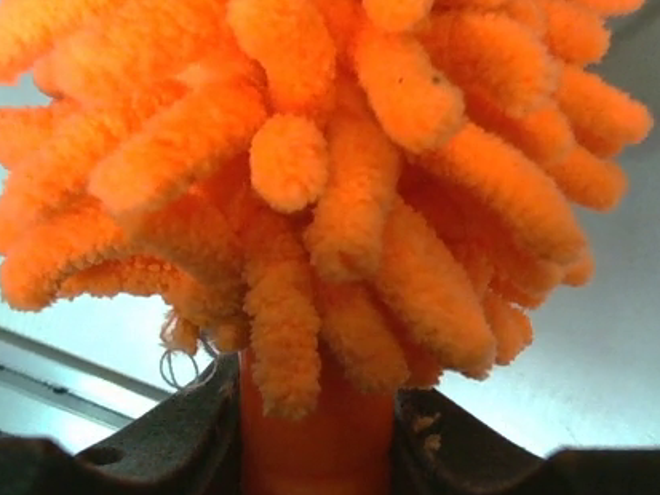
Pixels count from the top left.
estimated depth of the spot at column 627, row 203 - 22.4 cm.
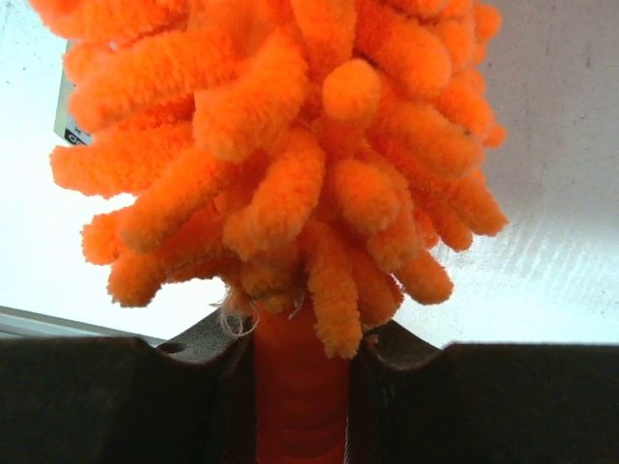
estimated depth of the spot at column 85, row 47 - 6.6 cm.
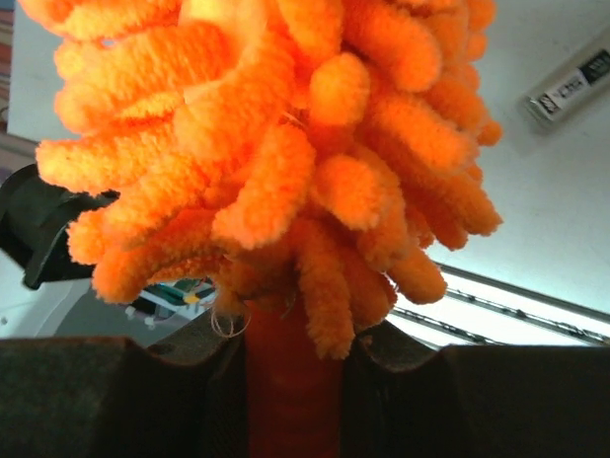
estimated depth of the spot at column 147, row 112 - 6.7 cm.
